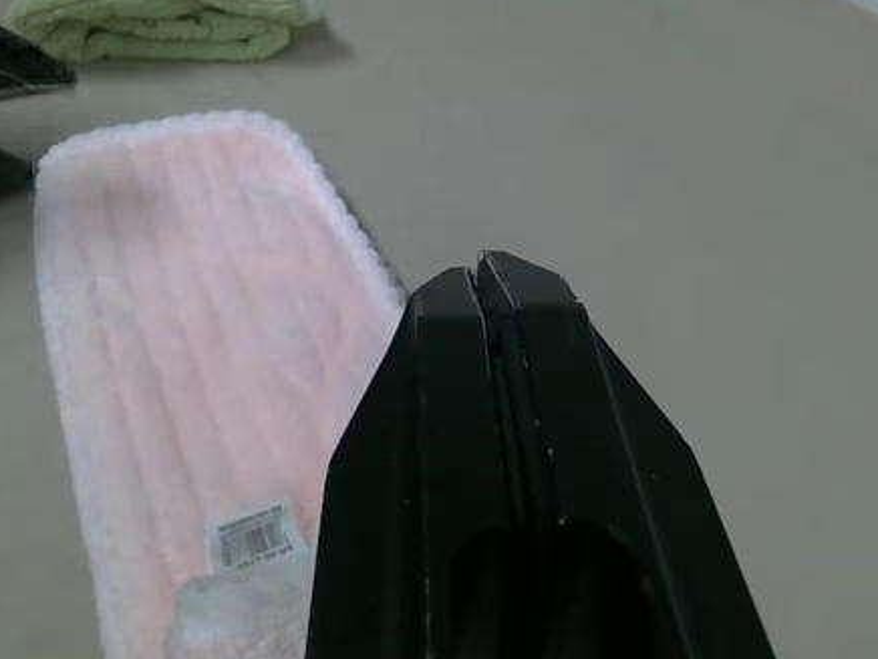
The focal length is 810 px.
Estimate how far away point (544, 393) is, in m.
0.068
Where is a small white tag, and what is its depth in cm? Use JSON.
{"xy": [258, 535], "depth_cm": 20.5}
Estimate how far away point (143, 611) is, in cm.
18.9
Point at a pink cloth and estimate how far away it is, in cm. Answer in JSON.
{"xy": [222, 303], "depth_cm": 27.5}
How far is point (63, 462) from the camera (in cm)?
22.2
